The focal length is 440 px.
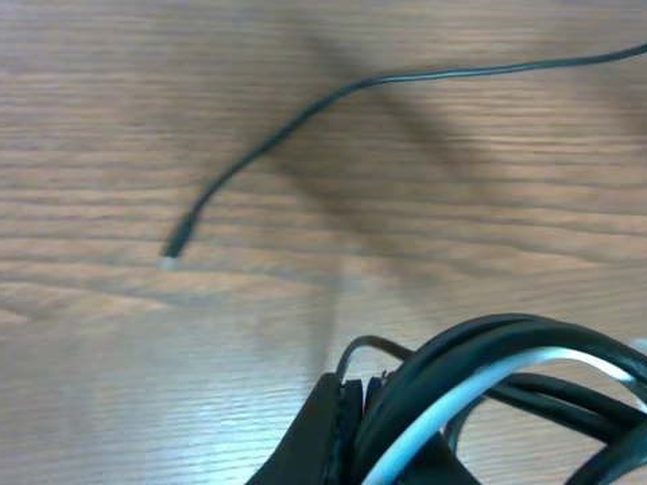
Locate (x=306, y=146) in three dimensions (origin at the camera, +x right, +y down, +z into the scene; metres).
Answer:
(-0.010, -0.059, 0.272)

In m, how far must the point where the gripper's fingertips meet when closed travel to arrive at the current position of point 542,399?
0.038

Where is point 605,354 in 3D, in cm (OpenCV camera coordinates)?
(5.1, 2.0, 7.4)

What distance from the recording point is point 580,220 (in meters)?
0.278

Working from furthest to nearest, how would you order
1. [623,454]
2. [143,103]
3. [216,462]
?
1. [143,103]
2. [216,462]
3. [623,454]

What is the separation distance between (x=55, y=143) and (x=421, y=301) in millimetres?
231

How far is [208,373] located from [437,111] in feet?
0.700

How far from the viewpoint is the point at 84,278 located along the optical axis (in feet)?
0.835

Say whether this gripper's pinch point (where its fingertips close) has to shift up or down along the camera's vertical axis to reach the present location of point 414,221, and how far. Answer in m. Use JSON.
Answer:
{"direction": "up", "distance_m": 0.047}

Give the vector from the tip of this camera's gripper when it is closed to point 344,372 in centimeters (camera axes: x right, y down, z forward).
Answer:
(0.5, 4.3, 16.2)

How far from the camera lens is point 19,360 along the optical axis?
0.247 meters

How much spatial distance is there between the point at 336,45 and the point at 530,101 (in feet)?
0.446

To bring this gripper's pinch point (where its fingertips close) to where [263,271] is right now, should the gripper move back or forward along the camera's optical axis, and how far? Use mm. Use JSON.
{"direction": "forward", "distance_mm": 166}

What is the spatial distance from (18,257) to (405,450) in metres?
0.263

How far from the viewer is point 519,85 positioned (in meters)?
0.287

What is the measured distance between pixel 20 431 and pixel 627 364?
28.3 centimetres

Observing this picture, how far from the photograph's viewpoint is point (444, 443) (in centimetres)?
6.2

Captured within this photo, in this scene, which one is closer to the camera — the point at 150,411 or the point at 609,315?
the point at 150,411

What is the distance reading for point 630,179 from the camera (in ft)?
0.933

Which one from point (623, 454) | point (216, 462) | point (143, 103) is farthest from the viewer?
point (143, 103)

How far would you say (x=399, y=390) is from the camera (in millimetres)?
74

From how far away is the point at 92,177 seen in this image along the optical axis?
0.261 meters

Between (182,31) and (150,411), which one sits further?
(182,31)

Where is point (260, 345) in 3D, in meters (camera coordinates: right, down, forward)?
(-0.035, 0.059, 0.256)

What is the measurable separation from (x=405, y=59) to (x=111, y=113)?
0.183 meters

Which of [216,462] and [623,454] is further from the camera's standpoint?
[216,462]

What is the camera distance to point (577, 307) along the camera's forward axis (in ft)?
0.890
